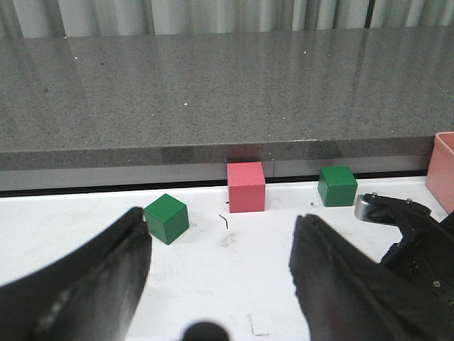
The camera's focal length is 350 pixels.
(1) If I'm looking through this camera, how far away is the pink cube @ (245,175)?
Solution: 56.6 centimetres
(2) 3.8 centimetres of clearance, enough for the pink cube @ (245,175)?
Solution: no
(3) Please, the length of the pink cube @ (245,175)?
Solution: 8.0 centimetres
